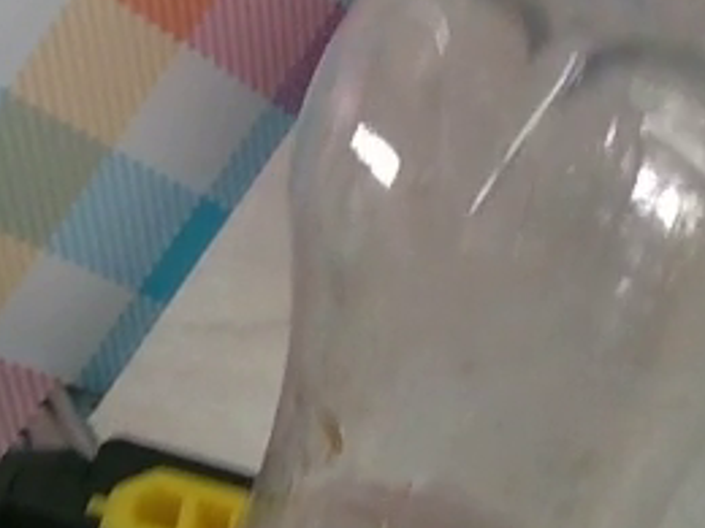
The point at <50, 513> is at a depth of 22.6 cm.
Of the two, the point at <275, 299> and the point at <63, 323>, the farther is the point at <63, 323>.
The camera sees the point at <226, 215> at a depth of 79.9 cm.
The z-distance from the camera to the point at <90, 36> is 67.1 cm.
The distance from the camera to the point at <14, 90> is 66.2 cm.
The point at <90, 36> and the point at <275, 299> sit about 20.7 cm from each other.
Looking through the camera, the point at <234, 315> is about 68.9 cm away.
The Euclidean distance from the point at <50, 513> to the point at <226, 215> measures 58.1 cm.
